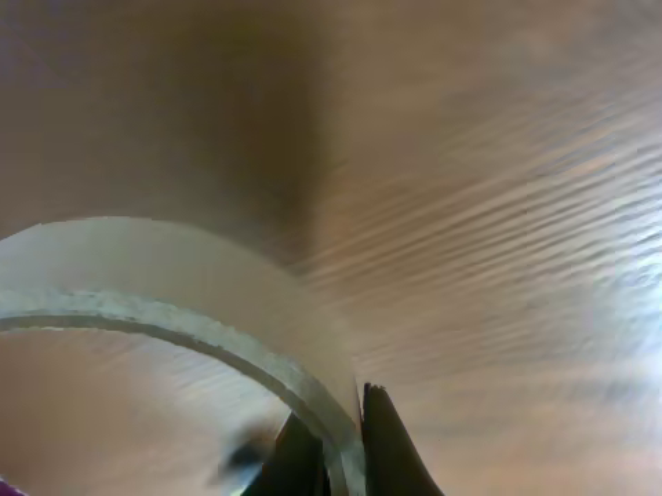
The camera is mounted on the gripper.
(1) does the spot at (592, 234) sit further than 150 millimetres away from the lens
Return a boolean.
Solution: false
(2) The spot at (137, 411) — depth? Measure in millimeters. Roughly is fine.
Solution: 168 millimetres
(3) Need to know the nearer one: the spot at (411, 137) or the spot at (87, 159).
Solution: the spot at (411, 137)
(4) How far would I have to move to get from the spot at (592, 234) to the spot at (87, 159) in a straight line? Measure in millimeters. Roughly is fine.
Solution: 130 millimetres
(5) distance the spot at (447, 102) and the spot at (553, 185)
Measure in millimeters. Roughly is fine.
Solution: 30 millimetres
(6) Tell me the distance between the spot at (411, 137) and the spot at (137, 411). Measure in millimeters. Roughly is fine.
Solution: 142 millimetres
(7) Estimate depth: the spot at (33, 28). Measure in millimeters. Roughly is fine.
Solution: 111 millimetres
